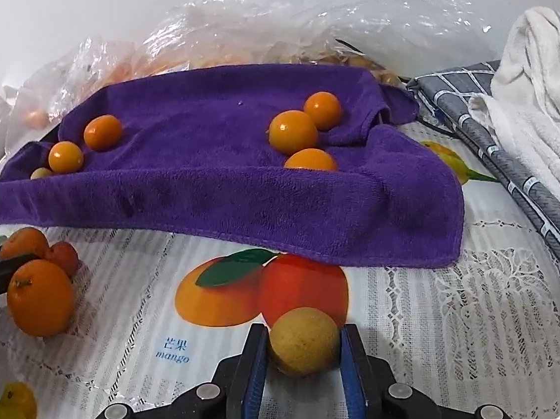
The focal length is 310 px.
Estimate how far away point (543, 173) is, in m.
0.158
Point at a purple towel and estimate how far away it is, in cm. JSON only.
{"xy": [187, 176], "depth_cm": 14.7}
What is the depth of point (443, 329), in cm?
12.8
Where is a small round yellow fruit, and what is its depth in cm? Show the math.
Location: (306, 338)
Edges: (270, 344), (339, 338)
Apparent span = √((339 - 270)² + (344 - 338)²) = 69 px
Physical span ≈ 2.5 cm
Depth = focal length · physical span / apparent span = 310 · 2.5 / 69 = 11.2 cm
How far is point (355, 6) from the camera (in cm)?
23.8
